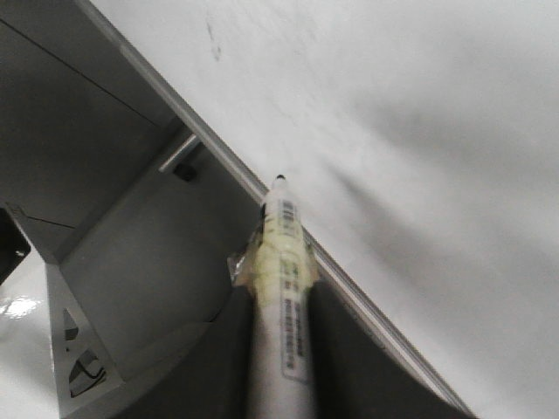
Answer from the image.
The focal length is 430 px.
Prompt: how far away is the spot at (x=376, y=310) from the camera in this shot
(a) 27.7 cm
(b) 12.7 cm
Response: a

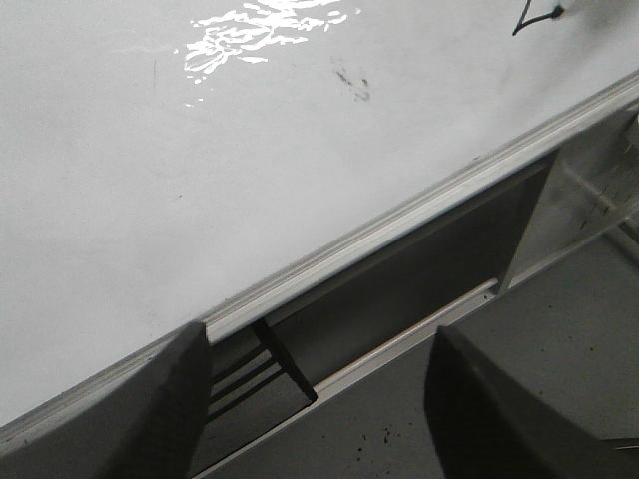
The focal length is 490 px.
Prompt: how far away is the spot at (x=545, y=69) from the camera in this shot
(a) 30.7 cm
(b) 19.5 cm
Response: a

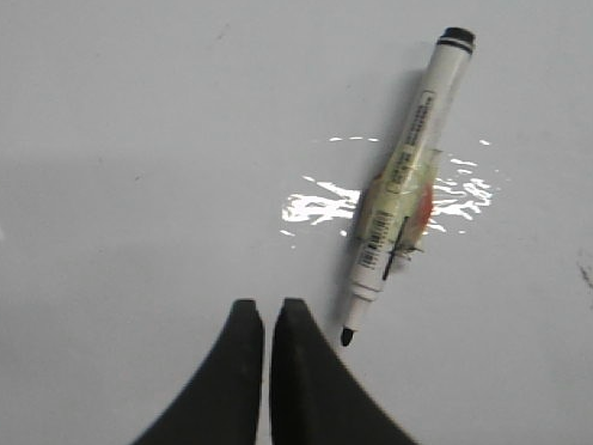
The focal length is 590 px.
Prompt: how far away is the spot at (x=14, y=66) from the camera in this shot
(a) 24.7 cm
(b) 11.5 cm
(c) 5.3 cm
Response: a

